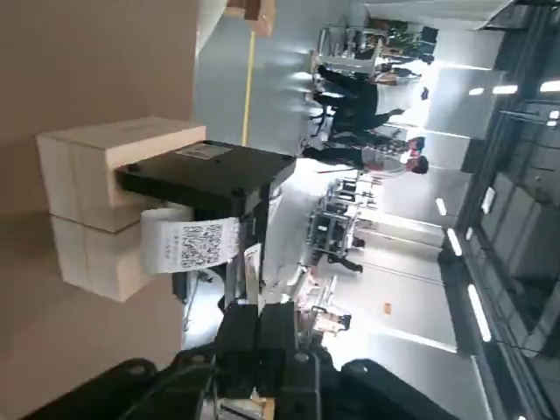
Looking at the point at [489, 344] and the point at [393, 14], the one further back is the point at [393, 14].
Comparing the point at [531, 276] and the point at [352, 239], the more distant object is the point at [352, 239].
The point at [356, 44] and the point at [215, 196] sit about 576 cm from each other.
